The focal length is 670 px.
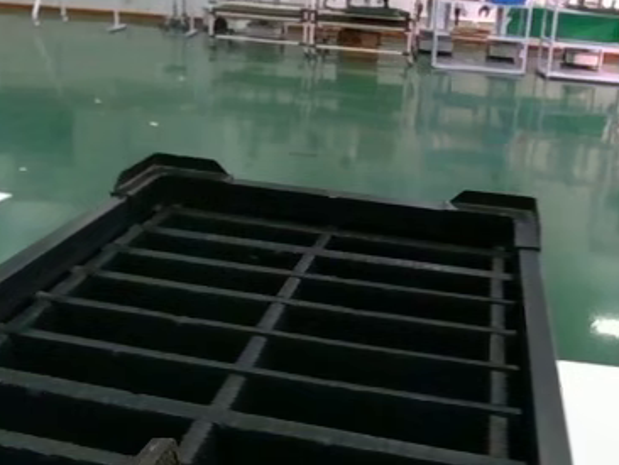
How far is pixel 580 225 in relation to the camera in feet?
9.280

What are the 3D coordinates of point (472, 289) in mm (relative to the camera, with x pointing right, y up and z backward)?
(120, -42, -483)

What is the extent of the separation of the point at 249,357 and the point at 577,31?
5.673 metres

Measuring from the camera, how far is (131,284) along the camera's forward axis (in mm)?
469

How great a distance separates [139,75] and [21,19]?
2.652m

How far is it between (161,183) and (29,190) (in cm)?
258.3

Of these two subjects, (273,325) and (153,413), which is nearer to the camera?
(153,413)

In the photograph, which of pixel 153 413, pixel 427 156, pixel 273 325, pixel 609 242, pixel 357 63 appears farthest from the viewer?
pixel 357 63

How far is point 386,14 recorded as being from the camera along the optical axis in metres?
5.611

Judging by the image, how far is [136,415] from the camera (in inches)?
13.76

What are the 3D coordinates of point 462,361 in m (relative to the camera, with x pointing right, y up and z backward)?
(0.090, -0.075, -0.389)

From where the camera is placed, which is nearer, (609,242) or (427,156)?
(609,242)

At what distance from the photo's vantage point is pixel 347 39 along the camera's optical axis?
5.899 metres

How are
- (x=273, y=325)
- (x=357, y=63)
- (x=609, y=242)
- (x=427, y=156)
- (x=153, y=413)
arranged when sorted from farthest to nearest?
(x=357, y=63), (x=427, y=156), (x=609, y=242), (x=273, y=325), (x=153, y=413)

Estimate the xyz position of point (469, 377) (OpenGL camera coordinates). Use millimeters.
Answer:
(93, -84, -384)

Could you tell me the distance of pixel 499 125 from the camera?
162.93 inches

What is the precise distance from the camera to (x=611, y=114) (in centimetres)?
464.7

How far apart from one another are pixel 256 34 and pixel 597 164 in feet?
12.028

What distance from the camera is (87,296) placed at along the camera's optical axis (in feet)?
1.519

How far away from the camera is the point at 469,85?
514.9cm

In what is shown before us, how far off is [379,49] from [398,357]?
5.759m

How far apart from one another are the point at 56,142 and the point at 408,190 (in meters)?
1.826

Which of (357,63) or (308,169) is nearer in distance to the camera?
(308,169)
